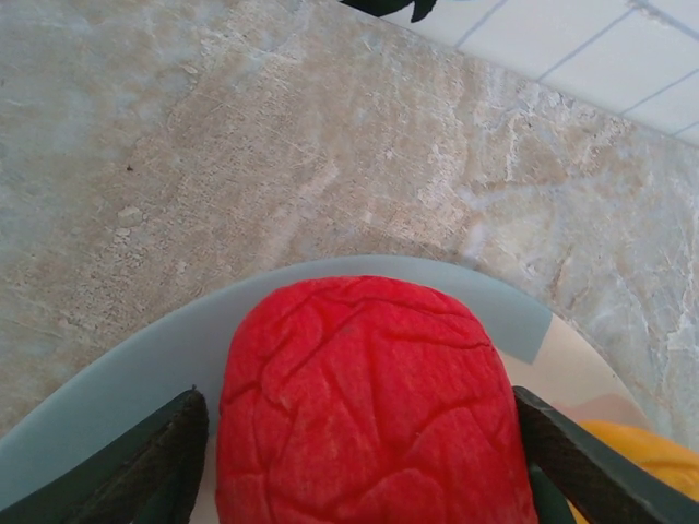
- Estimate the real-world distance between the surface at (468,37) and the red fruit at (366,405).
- Around 20.6 centimeters.
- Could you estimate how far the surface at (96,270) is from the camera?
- 10.2 centimeters from the camera.
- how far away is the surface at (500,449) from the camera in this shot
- I'd say 7.2 centimeters.
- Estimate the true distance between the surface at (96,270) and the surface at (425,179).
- 11.0 centimeters or so.
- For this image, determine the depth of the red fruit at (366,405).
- It's roughly 7.1 centimeters from the lens.
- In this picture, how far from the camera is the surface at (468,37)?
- Looks like 21.3 centimeters.
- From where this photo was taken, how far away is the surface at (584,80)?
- Depth: 24.6 centimeters.
